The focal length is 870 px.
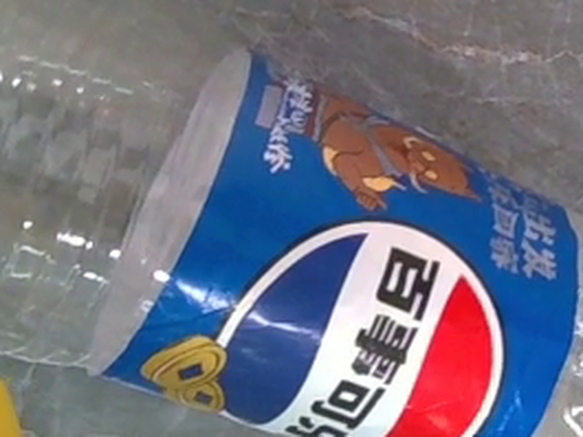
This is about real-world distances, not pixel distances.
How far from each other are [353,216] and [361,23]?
0.242 ft

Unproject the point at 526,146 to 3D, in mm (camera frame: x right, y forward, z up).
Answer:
(62, 222, 19)

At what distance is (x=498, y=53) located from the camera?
218 mm

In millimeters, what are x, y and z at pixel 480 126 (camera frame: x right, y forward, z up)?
(48, 217, 23)

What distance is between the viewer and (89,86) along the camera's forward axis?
137mm

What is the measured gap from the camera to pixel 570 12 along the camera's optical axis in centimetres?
22.4

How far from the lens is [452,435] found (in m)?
0.161

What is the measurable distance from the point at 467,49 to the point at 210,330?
109mm

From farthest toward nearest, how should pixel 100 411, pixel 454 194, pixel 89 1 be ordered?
pixel 100 411
pixel 454 194
pixel 89 1

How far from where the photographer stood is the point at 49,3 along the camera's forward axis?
137 mm

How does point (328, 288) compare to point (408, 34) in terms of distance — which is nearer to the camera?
point (328, 288)

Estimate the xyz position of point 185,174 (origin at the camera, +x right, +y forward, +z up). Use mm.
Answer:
(-16, 140, 7)

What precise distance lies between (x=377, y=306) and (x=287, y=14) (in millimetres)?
81

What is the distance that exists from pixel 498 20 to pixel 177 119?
110 millimetres

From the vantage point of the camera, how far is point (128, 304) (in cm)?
14.1

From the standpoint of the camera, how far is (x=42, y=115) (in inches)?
5.28

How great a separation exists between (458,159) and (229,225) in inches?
2.15

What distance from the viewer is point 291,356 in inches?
5.86

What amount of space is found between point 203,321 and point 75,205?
2.7cm

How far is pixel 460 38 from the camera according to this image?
0.214 meters

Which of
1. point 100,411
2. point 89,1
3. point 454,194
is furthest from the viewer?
point 100,411

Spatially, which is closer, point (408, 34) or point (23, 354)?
point (23, 354)
